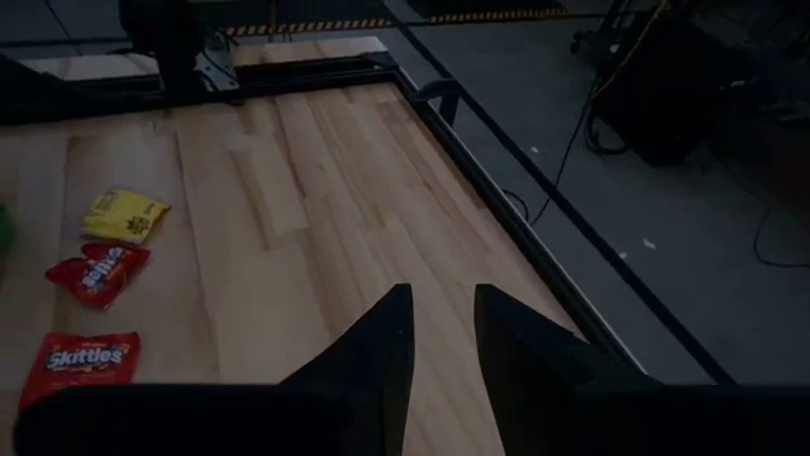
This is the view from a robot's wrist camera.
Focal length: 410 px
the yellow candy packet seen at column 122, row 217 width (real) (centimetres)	7.5
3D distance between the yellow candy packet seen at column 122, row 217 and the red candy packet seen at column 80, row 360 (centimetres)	17.4
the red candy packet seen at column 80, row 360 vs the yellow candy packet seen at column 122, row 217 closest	red candy packet
